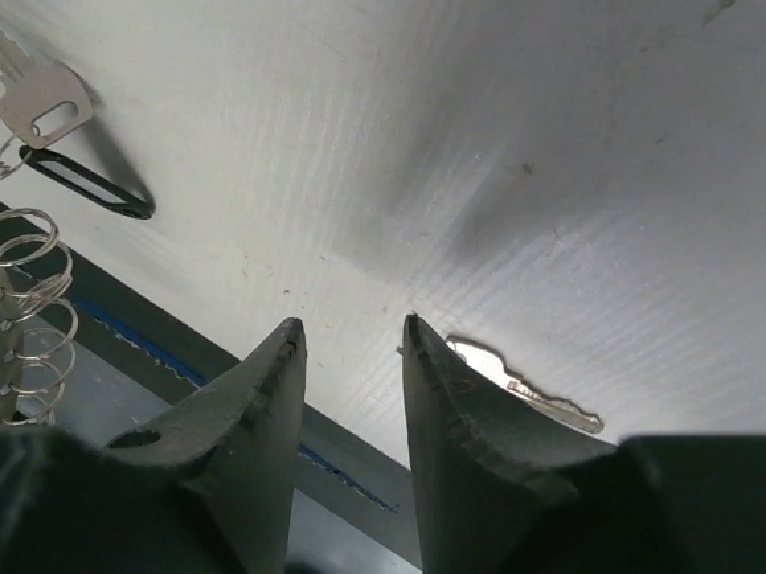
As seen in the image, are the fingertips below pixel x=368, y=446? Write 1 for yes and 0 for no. 0
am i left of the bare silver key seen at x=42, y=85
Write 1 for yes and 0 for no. 0
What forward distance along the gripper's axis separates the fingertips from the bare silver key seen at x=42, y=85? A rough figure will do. 3 inches
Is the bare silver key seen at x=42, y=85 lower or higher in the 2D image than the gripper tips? higher
